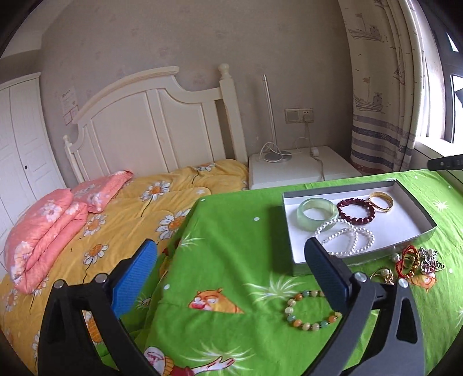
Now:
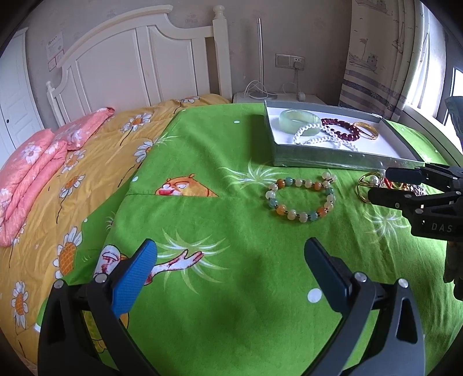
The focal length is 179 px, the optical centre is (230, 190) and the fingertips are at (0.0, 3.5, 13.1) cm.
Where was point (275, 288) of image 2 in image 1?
out of view
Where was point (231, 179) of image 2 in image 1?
[255, 296]
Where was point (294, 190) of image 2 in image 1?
[310, 300]
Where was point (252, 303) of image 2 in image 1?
out of view
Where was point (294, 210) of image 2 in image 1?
[308, 323]
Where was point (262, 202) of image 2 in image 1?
[282, 316]
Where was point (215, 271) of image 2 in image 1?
[244, 371]
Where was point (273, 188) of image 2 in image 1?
[291, 304]
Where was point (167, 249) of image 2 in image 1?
[204, 355]
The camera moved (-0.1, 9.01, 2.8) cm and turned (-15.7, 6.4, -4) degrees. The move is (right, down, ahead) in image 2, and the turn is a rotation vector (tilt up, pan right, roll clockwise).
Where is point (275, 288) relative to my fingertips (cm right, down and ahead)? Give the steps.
Same point in image 1: out of view, so can't triangulate
Depth by eye: about 12.1 cm
Right of the camera: about 3.5 cm
Down from the camera: about 7.6 cm
From the fingertips = (right, down, depth) - fingertips = (3.5, 7.6, 12.1) - (0.0, 3.5, 13.1) = (3.5, 4.1, -1.0) cm
Between the fingers? no
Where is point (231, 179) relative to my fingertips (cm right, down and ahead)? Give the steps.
Same point in image 1: (255, 296)
Lens distortion: too large to triangulate
Depth by eye: about 20.4 cm
Right of the camera = (x - centre x) * depth / focal length = (231 - 230) * 20.4 / 179 = 0.1 cm
Down from the camera = (y - centre y) * depth / focal length = (179 - 190) * 20.4 / 179 = -1.3 cm
From the fingertips = (right, down, depth) - fingertips = (0.1, -1.3, 20.4) - (0.0, 3.5, 13.1) = (0.1, -4.8, 7.3) cm
Between the fingers? no
